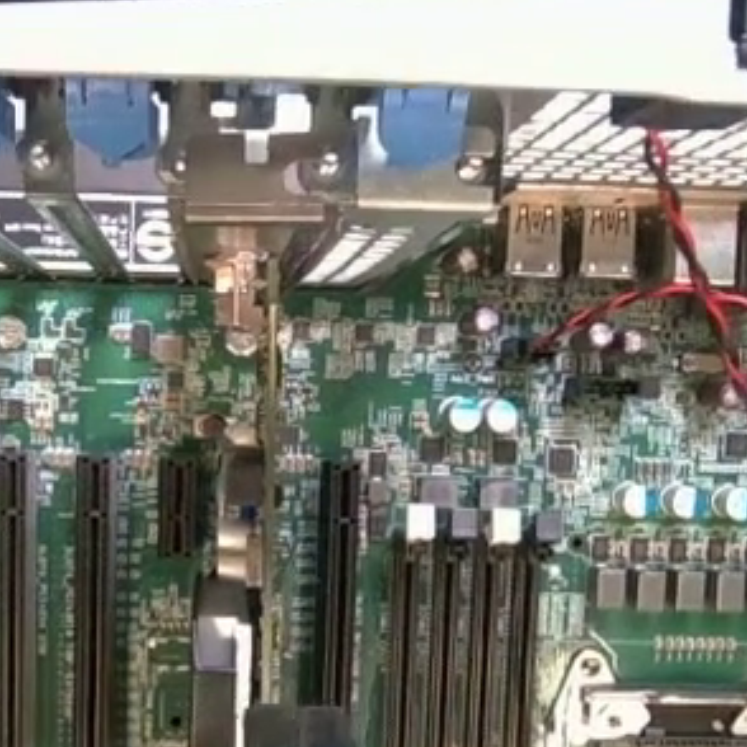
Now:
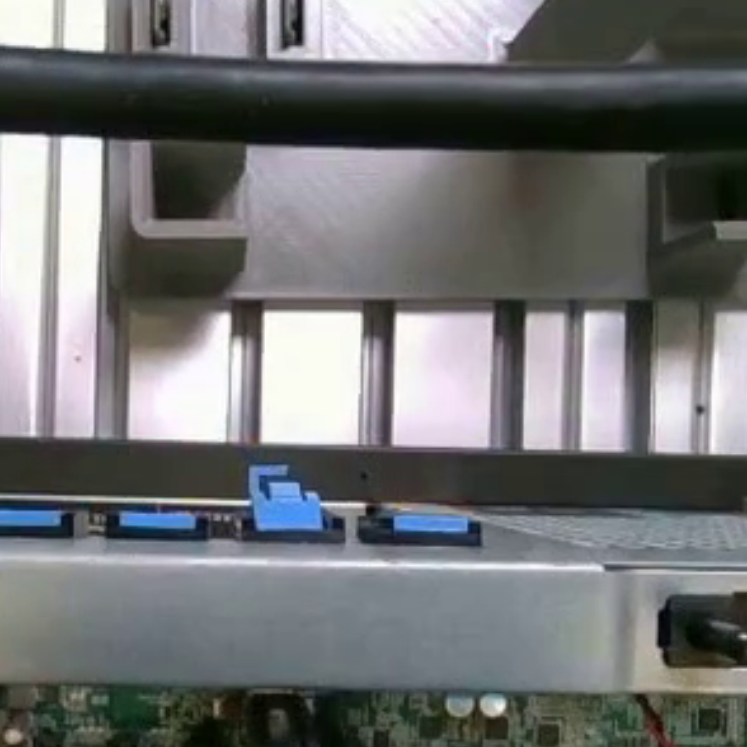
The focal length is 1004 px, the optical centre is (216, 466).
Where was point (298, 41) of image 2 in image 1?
out of view
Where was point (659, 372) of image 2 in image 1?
hidden
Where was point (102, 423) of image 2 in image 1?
hidden
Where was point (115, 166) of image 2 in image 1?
out of view
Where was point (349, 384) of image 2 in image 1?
hidden
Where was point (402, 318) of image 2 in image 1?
hidden
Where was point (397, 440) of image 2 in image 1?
hidden
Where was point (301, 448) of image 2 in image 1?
hidden
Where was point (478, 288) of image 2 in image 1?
out of view
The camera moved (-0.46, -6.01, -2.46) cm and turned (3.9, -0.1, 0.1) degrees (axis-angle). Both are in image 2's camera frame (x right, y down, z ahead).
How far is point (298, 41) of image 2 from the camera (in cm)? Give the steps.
Match in image 1: out of view, so can't triangulate
Depth by eye: about 27.1 cm
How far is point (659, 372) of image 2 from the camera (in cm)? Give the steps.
Match in image 1: hidden, so can't triangulate
Depth by eye: about 30.2 cm
